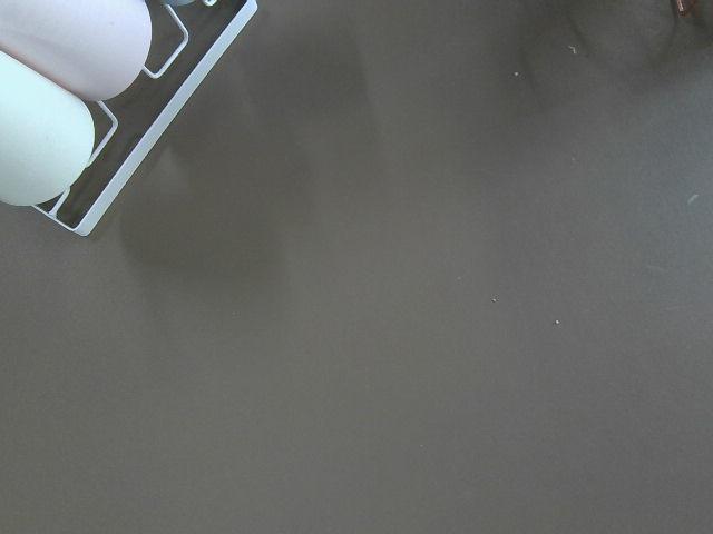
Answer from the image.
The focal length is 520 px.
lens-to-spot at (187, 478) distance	33.6 cm
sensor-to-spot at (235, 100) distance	39.8 cm
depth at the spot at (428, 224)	36.2 cm
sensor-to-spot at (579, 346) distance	33.4 cm
